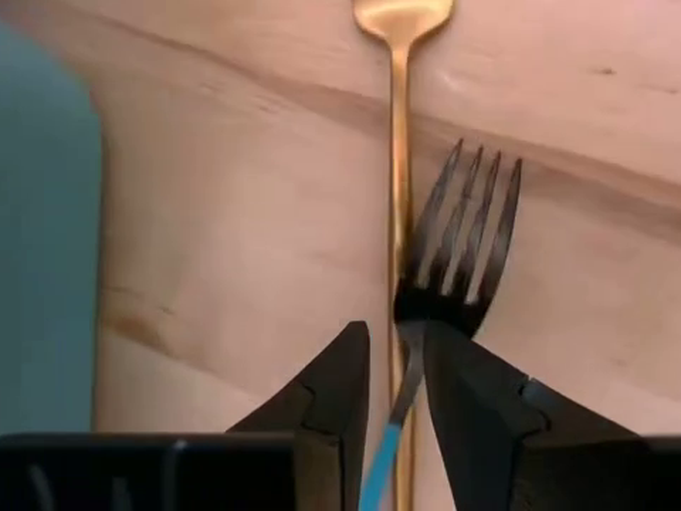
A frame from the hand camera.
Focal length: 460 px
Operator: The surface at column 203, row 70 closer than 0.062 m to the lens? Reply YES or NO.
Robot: NO
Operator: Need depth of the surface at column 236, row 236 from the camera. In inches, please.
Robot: 5.6 in
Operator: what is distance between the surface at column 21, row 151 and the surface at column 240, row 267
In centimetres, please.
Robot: 6.2 cm
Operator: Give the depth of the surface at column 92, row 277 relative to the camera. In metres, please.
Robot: 0.144 m
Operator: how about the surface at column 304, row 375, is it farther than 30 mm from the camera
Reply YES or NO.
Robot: YES
